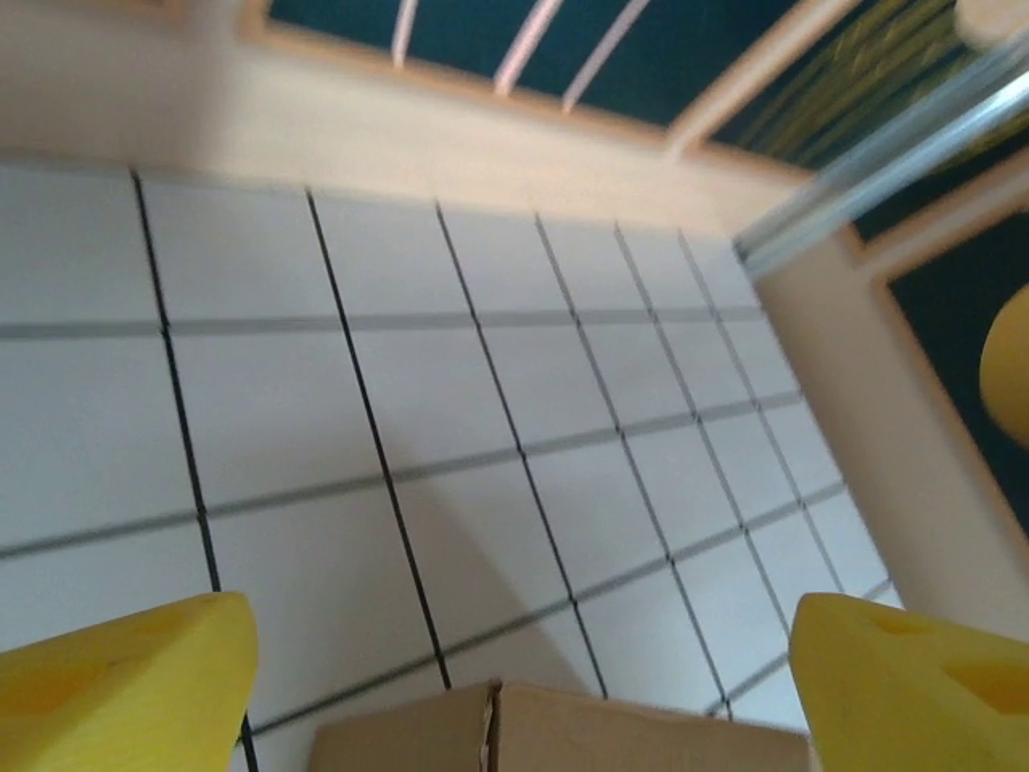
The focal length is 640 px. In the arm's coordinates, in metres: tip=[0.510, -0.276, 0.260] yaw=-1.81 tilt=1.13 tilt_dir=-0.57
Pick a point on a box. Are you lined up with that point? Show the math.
Box: at (491, 727)
Spot straight below the gripper: (185, 727)
Error right in the image ≈ 0.055 m
Error up in the image ≈ -0.006 m
Image right, in the arm's axes = (cos(yaw), sin(yaw)) = (cos(-1.81), sin(-1.81)) = (-0.237, -0.972)
Image up, in the arm's axes = (-sin(yaw), cos(yaw)) = (0.972, -0.237)
Move = error right × image right + error up × image up = 0.055 × (-0.237, -0.972) + (-0.006) × (0.972, -0.237) = (-0.019, -0.052) m
Target = tip + move = (0.510, -0.276) + (-0.019, -0.052) = (0.491, -0.328) m
Length of the move = √((-0.019)² + (-0.052)²) = 0.055 m
Lined up (within 0.02 m)? 0.055 ≥ 0.02, so no
